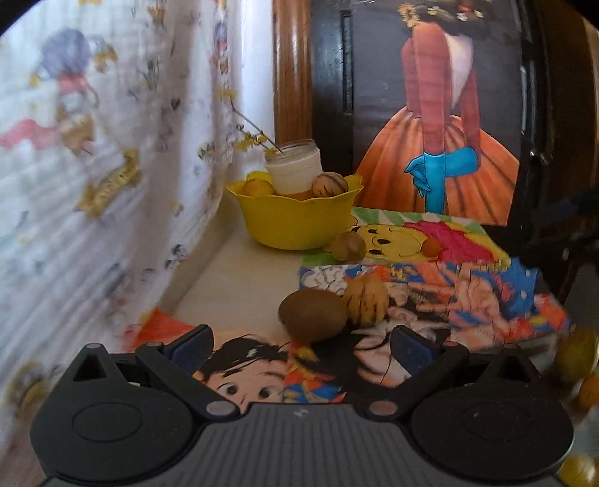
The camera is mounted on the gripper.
(1) Suppose the gripper picks items starting from the bottom of the frame and working up. Which of the brown fruit near (313,315) or the white jar near (294,168) does it pick second?
Solution: the white jar
(2) To focus on the brown fruit near (313,315) instead of the white jar near (294,168), should a photographer set the lens nearer or farther?
Solution: nearer
